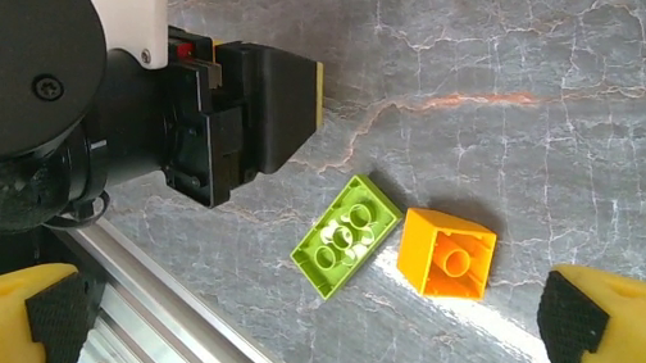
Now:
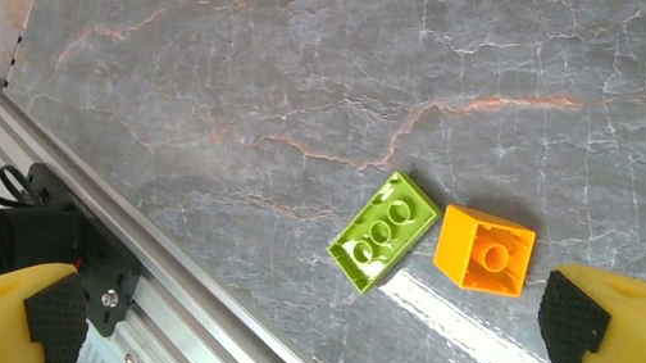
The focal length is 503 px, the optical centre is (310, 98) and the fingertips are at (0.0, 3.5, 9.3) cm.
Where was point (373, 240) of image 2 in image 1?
[335, 245]
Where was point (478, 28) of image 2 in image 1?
[434, 22]
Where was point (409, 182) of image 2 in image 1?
[369, 186]
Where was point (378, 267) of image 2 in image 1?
[342, 271]
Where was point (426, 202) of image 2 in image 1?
[386, 205]
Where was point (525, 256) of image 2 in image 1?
[487, 258]
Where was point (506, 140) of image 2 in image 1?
[466, 139]
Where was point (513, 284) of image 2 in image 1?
[475, 286]
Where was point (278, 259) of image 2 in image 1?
[243, 264]
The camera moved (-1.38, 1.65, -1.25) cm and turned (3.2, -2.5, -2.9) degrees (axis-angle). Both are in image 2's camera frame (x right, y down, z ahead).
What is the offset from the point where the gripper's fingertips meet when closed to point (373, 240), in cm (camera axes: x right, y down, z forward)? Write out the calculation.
In image 1: (335, 245)
Lens distortion: small
With the camera's turn undone = (335, 245) rotated by (-3.2, 2.5, 2.9) degrees = (349, 278)
Parallax in y = 278 - 240 = 38 px
Pixels from centre = 278 - 98 = 180 px
Depth = (focal length × move down - pixels from centre × move ahead) / parallax = (503 × 1.65 - 180 × (-1.25)) / 38 = (829.95 - (-225)) / 38 = 1054.95 / 38 = 27.8 cm
Right of the camera = (x - centre x) × depth / focal length = (373 - 310) × 27.8 / 503 = 3.5 cm
Down from the camera = (y - centre y) × depth / focal length = (240 - 98) × 27.8 / 503 = 7.8 cm
Offset = (right, down, depth) - fingertips = (3.5, 7.8, 27.8) - (0.0, 3.5, 9.3) = (3.5, 4.3, 18.5) cm
If I closed now, would that point be between the fingertips? no
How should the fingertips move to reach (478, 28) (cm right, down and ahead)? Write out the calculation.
In image 1: (434, 22)
Lens distortion: small
With the camera's turn undone = (434, 22) rotated by (-3.2, 2.5, 2.9) degrees = (460, 57)
Parallax in y = 57 - 28 = 29 px
Pixels from centre = 57 - 98 = -41 px
Depth = (focal length × move down - pixels from centre × move ahead) / parallax = (503 × 1.65 - (-41) × (-1.25)) / 29 = (829.95 - 51.25) / 29 = 778.7 / 29 = 26.9 cm
Right of the camera = (x - centre x) × depth / focal length = (478 - 310) × 26.9 / 503 = 9.0 cm
Down from the camera = (y - centre y) × depth / focal length = (28 - 98) × 26.9 / 503 = -3.7 cm
Offset = (right, down, depth) - fingertips = (9.0, -3.7, 26.9) - (0.0, 3.5, 9.3) = (9.0, -7.2, 17.6) cm
If I closed now, would that point be between the fingertips? no
